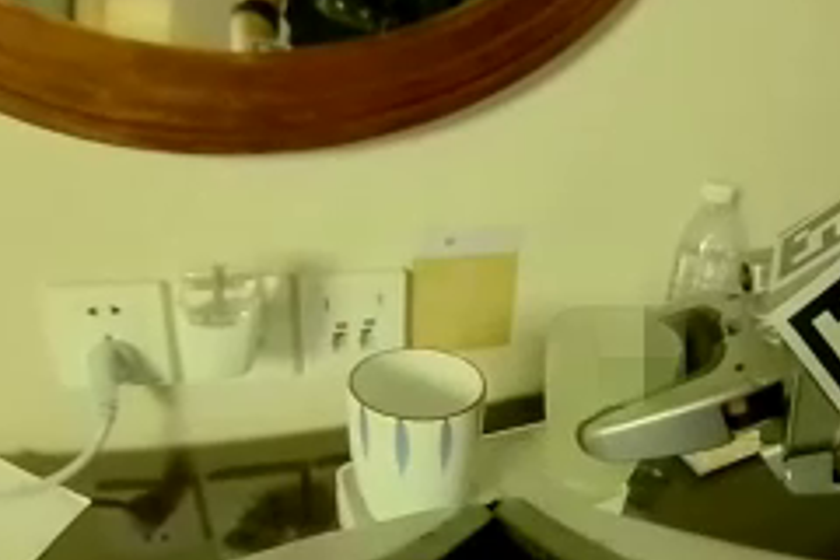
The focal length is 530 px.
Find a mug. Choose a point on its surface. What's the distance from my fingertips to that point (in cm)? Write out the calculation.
Where the fingertips would meet: pixel (520, 481), depth ≈ 11.0 cm
Mug: pixel (418, 421), depth ≈ 25.9 cm
Forward = object depth - fingertip depth = 25.9 - 11.0 = 14.9 cm
Right of the fingertips ≈ -4.1 cm
Down from the fingertips ≈ 4.0 cm
Total distance = √(forward² + right² + down²) = √(14.9² + (-4.1)² + 4.0²) = 16.0 cm
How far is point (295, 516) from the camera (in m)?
0.339
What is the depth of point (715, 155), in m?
0.555
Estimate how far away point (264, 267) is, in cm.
39.1
